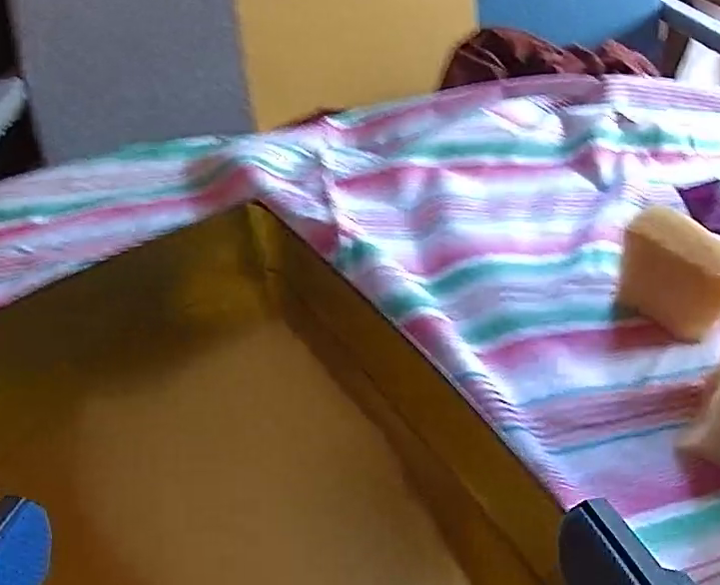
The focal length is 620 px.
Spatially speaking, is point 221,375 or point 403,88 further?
point 403,88

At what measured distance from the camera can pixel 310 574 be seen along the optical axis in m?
0.229

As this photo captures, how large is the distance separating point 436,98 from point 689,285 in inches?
14.02

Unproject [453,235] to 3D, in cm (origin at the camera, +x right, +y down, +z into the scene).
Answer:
(6.0, -3.7, 39.0)

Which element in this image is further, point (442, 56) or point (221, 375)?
point (442, 56)

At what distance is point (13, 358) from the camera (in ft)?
1.015

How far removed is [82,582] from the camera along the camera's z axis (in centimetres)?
22.6

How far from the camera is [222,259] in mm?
350

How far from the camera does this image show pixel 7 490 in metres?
0.261

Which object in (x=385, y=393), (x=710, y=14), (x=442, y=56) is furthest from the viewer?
(x=710, y=14)

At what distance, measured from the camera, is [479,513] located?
24.2cm

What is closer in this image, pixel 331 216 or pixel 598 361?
pixel 598 361

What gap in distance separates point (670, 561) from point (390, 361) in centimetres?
15.1

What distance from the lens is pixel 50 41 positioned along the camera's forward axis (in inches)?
33.88

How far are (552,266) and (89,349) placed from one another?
0.284m

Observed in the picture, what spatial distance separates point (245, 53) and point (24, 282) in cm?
64.0

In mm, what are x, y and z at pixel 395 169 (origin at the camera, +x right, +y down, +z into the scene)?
(27, -91, 448)

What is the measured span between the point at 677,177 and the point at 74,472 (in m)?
0.476

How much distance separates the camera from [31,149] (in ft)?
3.087

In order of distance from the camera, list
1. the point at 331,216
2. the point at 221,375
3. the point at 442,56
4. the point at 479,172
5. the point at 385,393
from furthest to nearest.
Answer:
the point at 442,56, the point at 479,172, the point at 331,216, the point at 221,375, the point at 385,393

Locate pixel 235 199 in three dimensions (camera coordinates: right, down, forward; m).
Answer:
(-0.089, -0.068, 0.434)

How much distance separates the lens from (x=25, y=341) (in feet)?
1.015

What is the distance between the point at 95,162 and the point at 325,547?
395 millimetres
